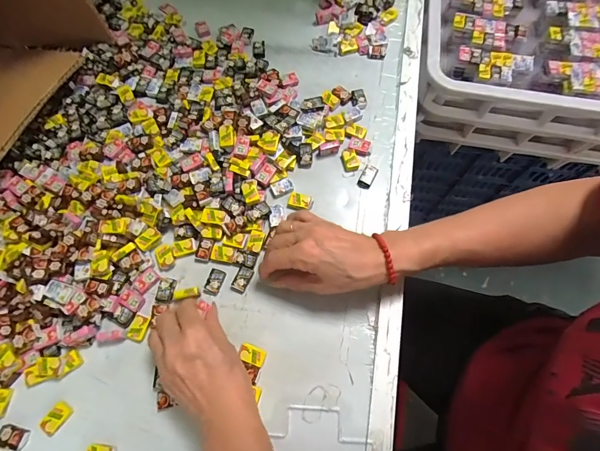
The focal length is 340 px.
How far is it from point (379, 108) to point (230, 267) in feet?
0.934

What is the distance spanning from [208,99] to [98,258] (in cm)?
24.6

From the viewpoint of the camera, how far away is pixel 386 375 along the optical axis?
0.344 metres

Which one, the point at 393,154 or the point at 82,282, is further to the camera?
the point at 393,154

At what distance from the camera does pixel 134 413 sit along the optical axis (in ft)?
1.136

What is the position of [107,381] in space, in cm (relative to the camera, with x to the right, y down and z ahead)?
(-20.1, 16.3, 35.5)

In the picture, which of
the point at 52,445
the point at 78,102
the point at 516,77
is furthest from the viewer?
the point at 516,77

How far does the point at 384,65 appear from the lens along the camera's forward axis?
0.482 meters

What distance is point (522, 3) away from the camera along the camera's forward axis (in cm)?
61.0

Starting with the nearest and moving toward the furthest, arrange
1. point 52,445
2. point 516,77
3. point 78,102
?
point 52,445
point 78,102
point 516,77

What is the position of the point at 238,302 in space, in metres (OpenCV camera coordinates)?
(-0.068, 0.084, 0.375)

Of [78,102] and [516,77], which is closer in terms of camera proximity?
[78,102]

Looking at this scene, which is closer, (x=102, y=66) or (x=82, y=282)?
(x=82, y=282)

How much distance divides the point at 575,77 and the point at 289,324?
1.934 feet

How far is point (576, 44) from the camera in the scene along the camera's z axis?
0.565 metres

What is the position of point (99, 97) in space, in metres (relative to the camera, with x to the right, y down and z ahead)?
(-0.264, -0.169, 0.449)

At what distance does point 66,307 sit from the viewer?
352 millimetres

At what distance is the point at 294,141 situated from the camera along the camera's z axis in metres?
0.429

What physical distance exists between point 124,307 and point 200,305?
82 millimetres

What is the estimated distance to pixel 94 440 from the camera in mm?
332

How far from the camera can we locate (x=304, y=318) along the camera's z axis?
36.9cm

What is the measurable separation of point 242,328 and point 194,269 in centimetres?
8.7

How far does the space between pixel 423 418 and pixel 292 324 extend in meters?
0.285
